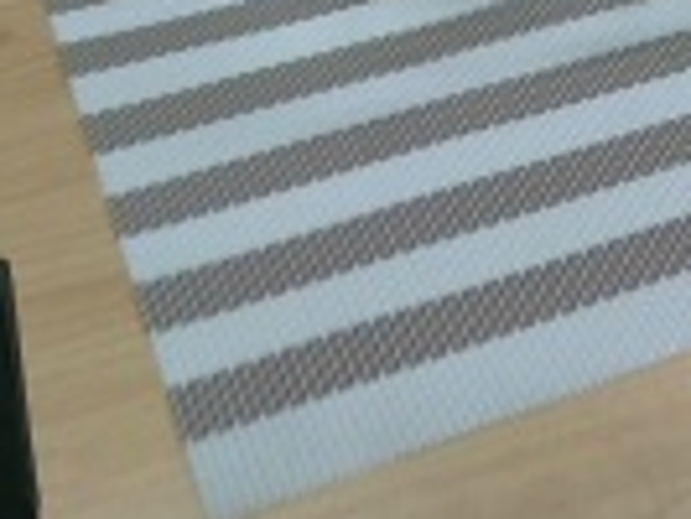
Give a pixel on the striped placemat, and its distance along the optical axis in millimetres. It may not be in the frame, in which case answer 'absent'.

610,173, 206 mm

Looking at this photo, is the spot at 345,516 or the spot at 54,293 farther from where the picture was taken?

the spot at 54,293

